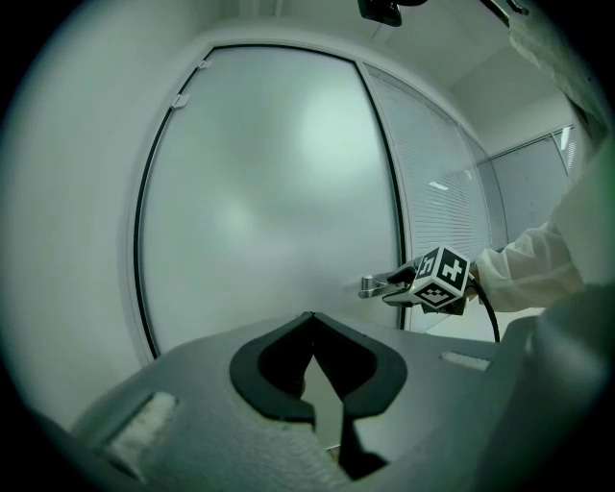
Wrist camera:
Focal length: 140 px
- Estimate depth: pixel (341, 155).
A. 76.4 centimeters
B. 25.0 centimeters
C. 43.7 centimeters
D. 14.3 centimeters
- C.
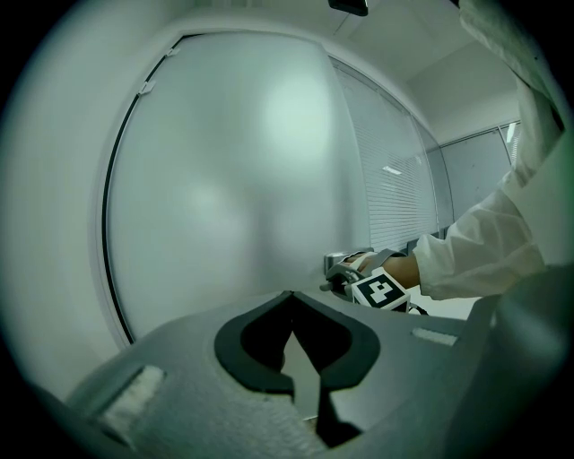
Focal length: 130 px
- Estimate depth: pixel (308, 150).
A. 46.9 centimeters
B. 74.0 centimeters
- A.
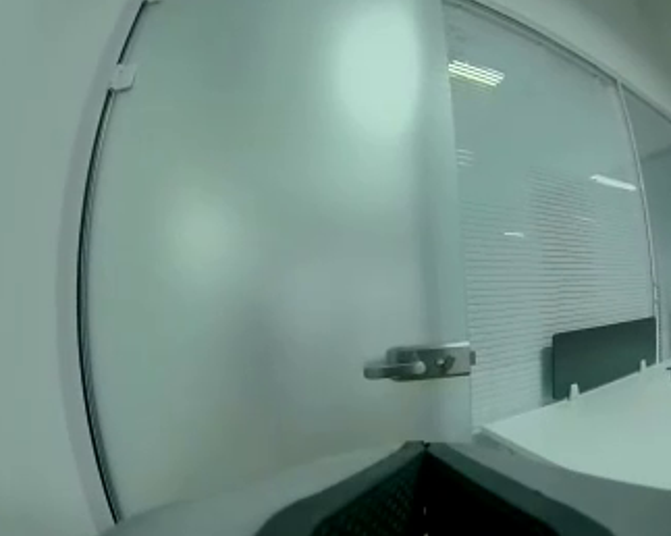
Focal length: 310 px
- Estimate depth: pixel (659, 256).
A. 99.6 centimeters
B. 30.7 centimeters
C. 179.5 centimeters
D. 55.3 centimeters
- A.
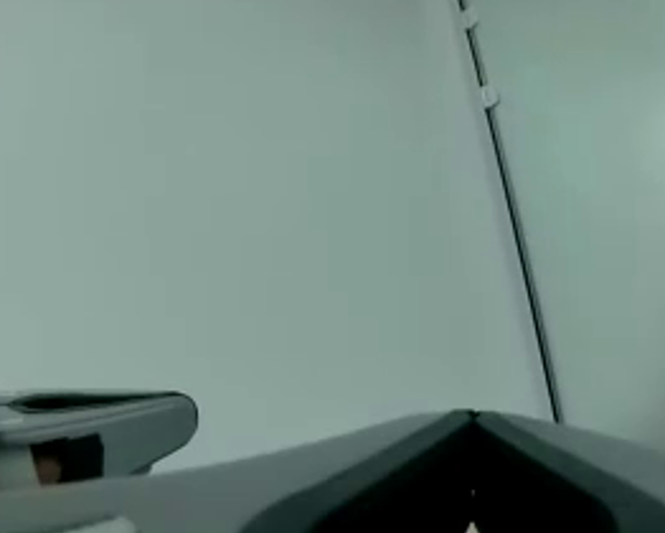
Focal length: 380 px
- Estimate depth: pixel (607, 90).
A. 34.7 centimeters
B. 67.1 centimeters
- B.
